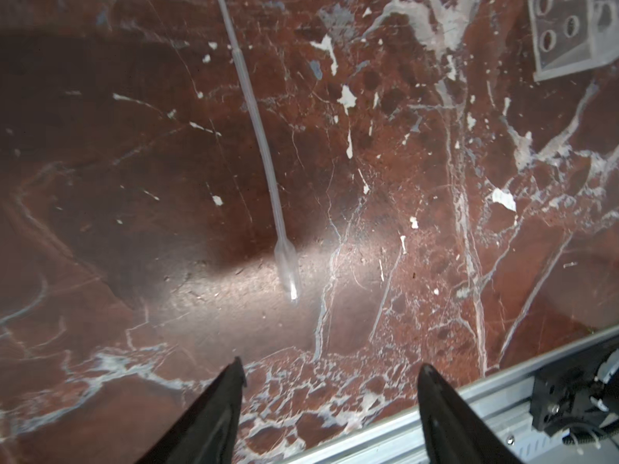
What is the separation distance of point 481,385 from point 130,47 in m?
0.322

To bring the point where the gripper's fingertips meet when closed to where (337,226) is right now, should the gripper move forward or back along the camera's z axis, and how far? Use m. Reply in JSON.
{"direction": "forward", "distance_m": 0.059}

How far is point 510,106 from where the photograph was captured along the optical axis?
158 mm

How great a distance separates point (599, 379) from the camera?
0.238m

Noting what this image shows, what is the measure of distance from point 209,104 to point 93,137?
0.050 meters

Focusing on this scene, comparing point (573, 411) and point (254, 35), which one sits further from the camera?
point (573, 411)

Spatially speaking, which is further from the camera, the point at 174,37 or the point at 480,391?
the point at 480,391

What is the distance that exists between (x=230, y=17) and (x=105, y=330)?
0.504ft

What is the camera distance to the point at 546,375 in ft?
0.753

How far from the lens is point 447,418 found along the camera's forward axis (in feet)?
0.221

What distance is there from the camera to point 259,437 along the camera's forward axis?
18.0 cm

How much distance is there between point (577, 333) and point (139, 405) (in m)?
0.368

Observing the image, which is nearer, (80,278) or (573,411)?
(80,278)

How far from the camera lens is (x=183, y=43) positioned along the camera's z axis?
4.58 inches

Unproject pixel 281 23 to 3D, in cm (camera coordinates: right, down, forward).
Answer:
(-1.2, -9.0, 12.1)

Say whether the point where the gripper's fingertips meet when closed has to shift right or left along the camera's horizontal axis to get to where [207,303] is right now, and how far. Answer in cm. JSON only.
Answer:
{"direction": "left", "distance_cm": 6.2}

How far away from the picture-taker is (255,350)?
16.2 centimetres

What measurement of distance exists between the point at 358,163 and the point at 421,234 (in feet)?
0.209

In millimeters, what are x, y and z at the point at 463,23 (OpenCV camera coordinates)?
(86, -109, 138)

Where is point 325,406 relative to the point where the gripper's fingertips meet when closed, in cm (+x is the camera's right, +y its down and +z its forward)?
(0.6, 6.6, 9.2)

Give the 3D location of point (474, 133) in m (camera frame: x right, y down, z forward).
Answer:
(0.105, -0.058, 0.157)

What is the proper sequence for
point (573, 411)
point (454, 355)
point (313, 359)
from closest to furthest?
point (313, 359) < point (454, 355) < point (573, 411)

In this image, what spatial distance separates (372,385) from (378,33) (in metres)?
0.212

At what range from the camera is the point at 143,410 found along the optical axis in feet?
0.514

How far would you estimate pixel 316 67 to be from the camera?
0.129 metres

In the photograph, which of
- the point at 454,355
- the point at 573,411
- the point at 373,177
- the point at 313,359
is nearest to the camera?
the point at 373,177

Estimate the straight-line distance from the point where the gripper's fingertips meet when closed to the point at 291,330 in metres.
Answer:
0.073
